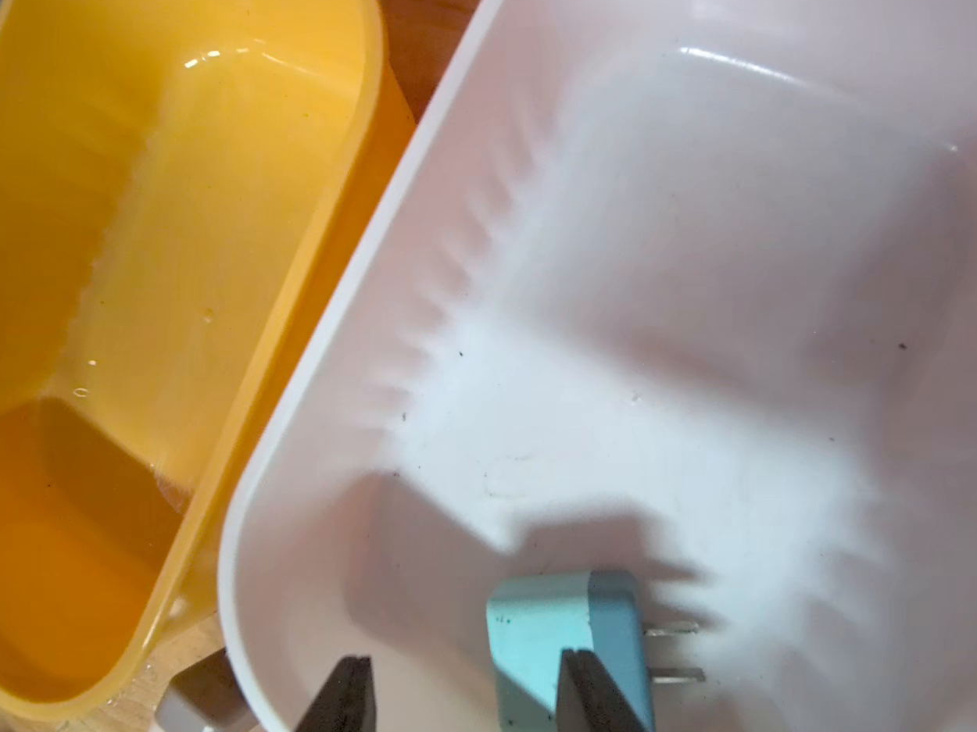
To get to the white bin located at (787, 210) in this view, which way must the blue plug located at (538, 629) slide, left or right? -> right
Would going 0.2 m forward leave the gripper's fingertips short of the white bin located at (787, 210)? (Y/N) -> N
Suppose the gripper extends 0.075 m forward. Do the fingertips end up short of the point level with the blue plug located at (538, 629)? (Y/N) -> N
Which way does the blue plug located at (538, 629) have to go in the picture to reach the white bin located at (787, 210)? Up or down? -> up
